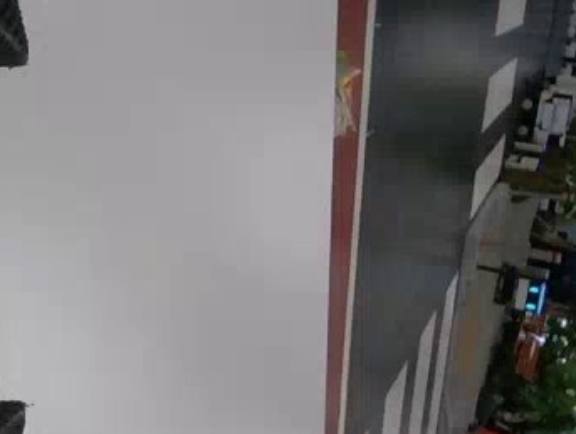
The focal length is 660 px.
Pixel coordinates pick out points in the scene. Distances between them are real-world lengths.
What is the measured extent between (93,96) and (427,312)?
560.0 cm

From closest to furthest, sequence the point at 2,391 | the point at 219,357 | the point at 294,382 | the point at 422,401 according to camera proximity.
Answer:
the point at 2,391 → the point at 219,357 → the point at 294,382 → the point at 422,401

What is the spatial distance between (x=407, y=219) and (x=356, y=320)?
95.4 centimetres

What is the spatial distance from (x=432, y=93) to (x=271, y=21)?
4260mm

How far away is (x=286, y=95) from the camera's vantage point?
1.526 ft

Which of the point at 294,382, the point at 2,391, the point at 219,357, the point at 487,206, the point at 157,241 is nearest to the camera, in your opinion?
the point at 2,391

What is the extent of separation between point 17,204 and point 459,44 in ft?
16.665

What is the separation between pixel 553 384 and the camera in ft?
34.695

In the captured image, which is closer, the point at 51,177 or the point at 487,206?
the point at 51,177

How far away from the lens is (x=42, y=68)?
0.858ft

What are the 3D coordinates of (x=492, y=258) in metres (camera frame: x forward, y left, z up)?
(8.433, -2.625, -0.529)

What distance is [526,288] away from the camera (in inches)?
362.70

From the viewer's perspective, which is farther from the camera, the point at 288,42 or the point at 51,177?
the point at 288,42

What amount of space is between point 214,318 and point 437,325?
6119 mm

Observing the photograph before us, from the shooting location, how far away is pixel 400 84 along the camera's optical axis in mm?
3829

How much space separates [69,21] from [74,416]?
0.608ft

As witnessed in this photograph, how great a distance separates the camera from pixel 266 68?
1.418 feet

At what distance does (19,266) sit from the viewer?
27.0 cm

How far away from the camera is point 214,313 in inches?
16.93

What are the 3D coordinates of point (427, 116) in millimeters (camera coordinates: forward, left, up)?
(4517, -951, 681)

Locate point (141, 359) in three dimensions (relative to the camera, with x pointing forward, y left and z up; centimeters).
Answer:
(36.5, 8.1, -7.9)

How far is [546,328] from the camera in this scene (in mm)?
11007

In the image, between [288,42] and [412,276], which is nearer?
[288,42]
